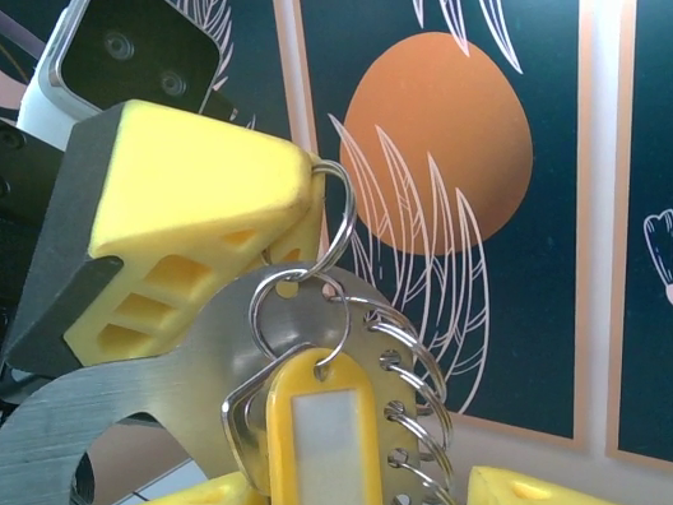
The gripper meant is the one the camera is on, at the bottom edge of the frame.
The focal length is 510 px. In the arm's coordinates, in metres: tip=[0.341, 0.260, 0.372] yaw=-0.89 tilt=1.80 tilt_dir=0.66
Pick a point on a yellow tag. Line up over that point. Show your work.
Yellow tag: pixel (321, 490)
Going straight down, the gripper lands at: (367, 496)
Offset right in the image: about -0.007 m
Offset up in the image: about -0.009 m
Image right, in the arm's axes = (cos(yaw), sin(yaw)) = (cos(-0.89), sin(-0.89)) = (0.629, -0.777)
Image up, in the arm's axes = (-sin(yaw), cos(yaw)) = (0.777, 0.629)
Move = offset right * image right + offset up * image up = -0.007 * (0.629, -0.777) + (-0.009) * (0.777, 0.629) = (-0.011, 0.000) m
New position = tip + move = (0.341, 0.260) + (-0.011, 0.000) = (0.330, 0.260) m
Length of the move = sqrt((-0.011)^2 + 0.000^2) = 0.011 m
Already lined up (within 0.02 m)? 0.011 < 0.02, so yes
